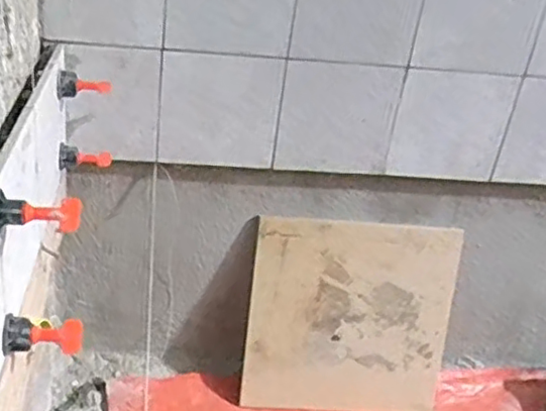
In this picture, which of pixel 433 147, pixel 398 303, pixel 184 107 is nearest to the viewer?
pixel 184 107

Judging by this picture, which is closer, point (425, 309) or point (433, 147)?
point (433, 147)

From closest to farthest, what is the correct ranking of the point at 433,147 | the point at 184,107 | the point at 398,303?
the point at 184,107, the point at 433,147, the point at 398,303

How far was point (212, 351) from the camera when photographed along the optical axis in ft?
3.232

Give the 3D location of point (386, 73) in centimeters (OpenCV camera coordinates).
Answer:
(13.8, -16.3, 81.8)

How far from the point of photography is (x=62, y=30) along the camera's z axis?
726 mm

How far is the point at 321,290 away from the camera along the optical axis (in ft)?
3.145

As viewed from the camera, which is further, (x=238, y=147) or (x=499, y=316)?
(x=499, y=316)

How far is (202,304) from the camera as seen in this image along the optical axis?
965 millimetres

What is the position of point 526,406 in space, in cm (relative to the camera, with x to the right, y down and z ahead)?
(39.2, 31.3, 106.9)

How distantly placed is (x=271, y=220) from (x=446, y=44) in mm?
318

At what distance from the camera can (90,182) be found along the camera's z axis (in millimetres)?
842

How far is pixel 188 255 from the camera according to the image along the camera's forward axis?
92.9cm

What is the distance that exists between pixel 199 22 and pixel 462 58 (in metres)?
0.340

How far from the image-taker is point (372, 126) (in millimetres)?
848

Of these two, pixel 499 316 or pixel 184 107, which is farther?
pixel 499 316

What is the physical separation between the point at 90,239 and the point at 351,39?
44.0 centimetres

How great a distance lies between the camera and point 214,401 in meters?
0.978

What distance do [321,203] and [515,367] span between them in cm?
45.6

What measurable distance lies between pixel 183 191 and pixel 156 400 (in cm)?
32.1

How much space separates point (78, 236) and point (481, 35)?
589 mm

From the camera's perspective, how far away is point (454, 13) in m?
0.797

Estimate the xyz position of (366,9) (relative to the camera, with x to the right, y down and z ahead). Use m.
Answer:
(0.110, -0.232, 0.784)
